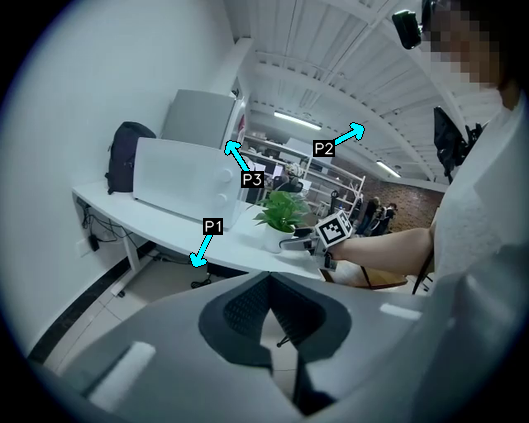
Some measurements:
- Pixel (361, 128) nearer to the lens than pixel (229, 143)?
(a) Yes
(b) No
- (b)
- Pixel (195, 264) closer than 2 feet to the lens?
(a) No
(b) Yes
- (a)
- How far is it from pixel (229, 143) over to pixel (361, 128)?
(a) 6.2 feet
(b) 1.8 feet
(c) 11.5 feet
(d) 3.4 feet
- (c)
